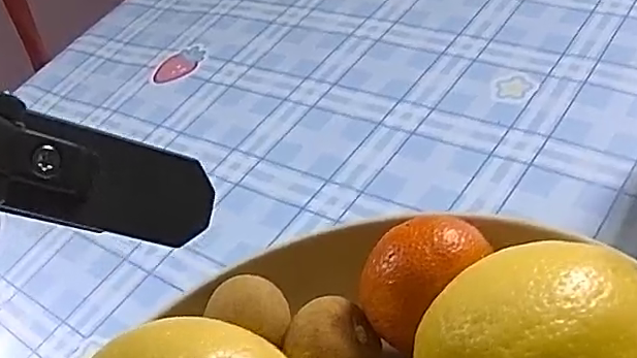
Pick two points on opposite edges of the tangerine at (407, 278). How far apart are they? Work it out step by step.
Real span ≈ 3.8 cm
Edges: (370, 325), (457, 217)
Apparent span = sqrt((457 - 370)^2 + (325 - 217)^2) = 139 px
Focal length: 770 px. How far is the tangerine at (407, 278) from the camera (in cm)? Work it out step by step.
Depth = focal length * real span / apparent span = 770 * 3.8 / 139 = 21.1 cm
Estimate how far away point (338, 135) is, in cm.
30.6
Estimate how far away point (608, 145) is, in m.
0.247
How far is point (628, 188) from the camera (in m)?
0.230
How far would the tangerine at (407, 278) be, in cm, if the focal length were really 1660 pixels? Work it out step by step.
Depth = focal length * real span / apparent span = 1660 * 3.8 / 139 = 45.4 cm
